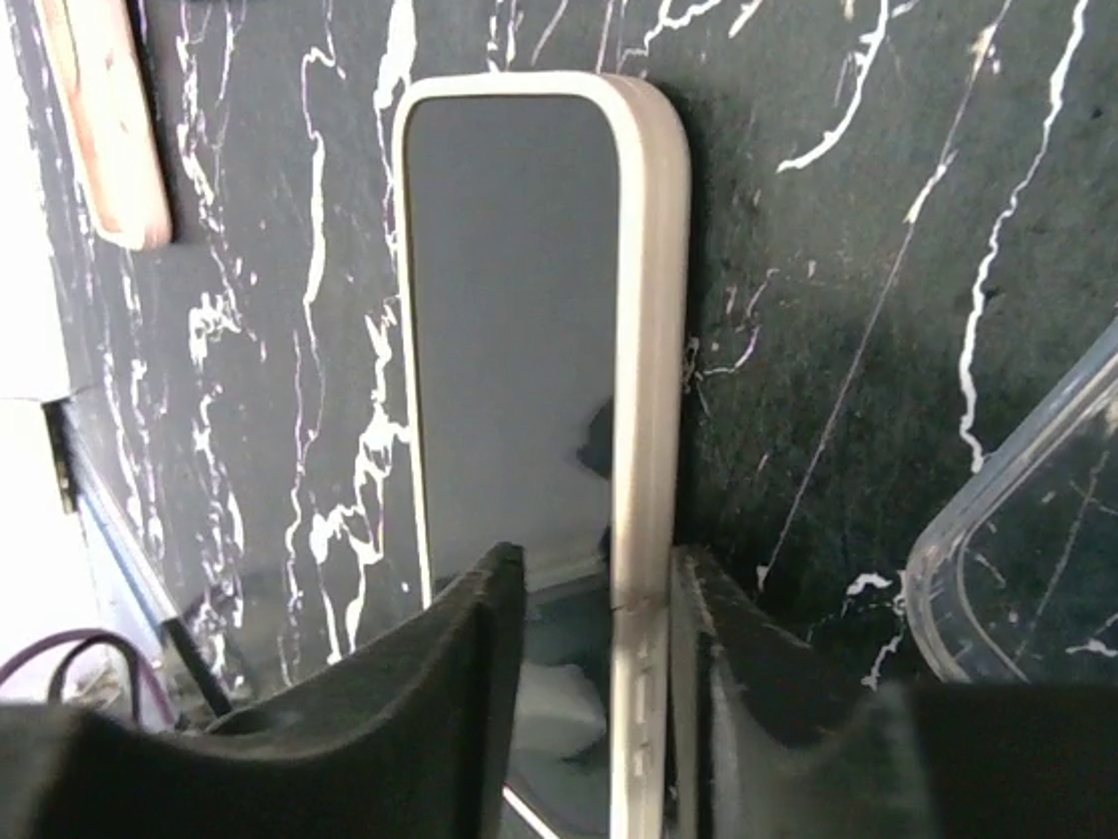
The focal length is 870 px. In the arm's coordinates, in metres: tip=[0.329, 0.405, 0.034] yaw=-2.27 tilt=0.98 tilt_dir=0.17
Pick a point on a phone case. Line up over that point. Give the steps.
Phone case: at (81, 19)
Spot straight below the gripper: (596, 563)
Gap right in the image ≈ -0.295 m
Gap up in the image ≈ 0.121 m
Image right, in the arm's axes = (cos(yaw), sin(yaw)) = (cos(-2.27), sin(-2.27)) = (-0.644, -0.765)
Image up, in the arm's axes = (-sin(yaw), cos(yaw)) = (0.765, -0.644)
Move = gap right · image right + gap up · image up = -0.295 · (-0.644, -0.765) + 0.121 · (0.765, -0.644) = (0.283, 0.148) m
Goal = tip + move = (0.329, 0.405) + (0.283, 0.148) = (0.612, 0.553) m
Length of the move = √(0.283² + 0.148²) = 0.319 m
Lined up already (within 0.02 m)? 0.319 ≥ 0.02, so no
